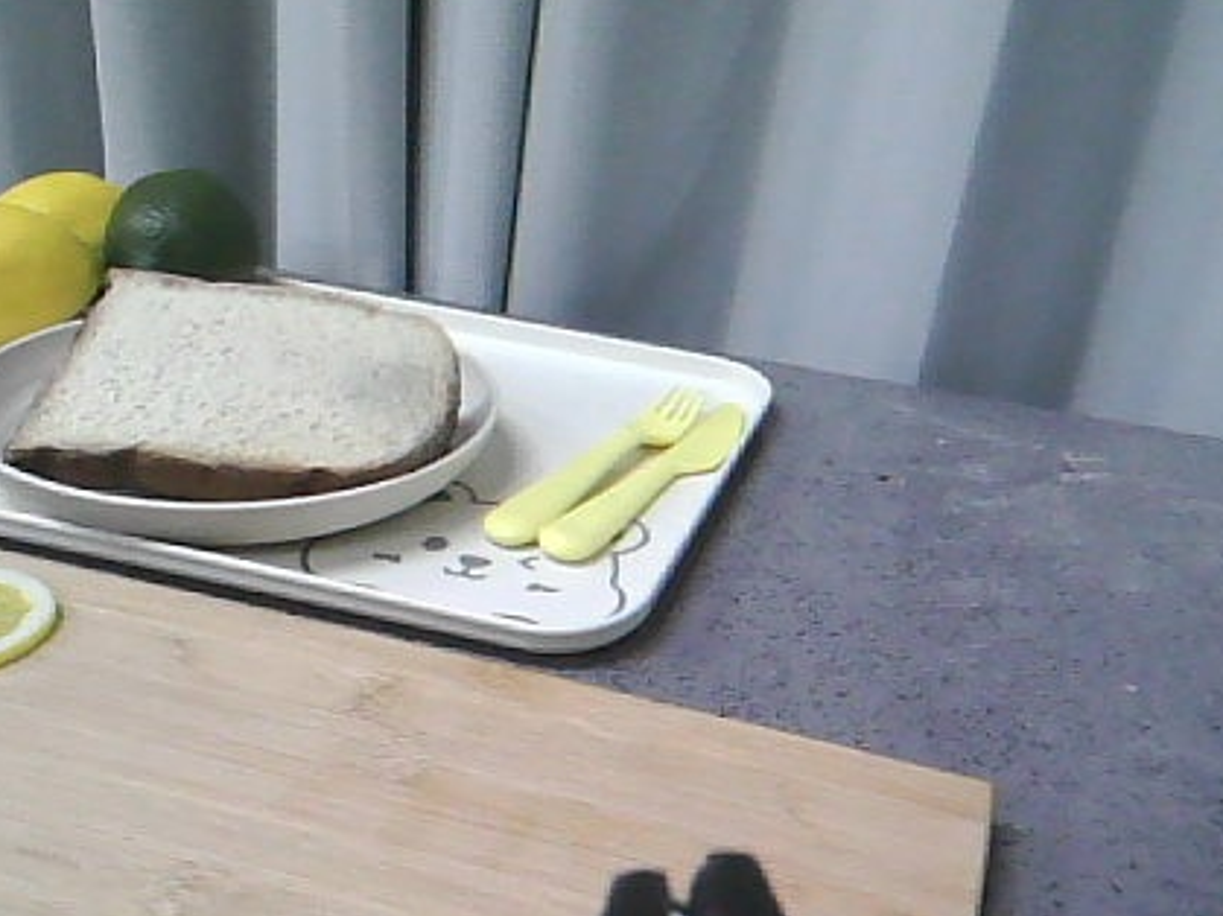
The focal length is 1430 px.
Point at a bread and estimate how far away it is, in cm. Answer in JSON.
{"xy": [199, 392], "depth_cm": 50.7}
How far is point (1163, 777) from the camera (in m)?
0.43
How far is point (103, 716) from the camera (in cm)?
38.8
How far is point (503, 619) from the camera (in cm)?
45.3
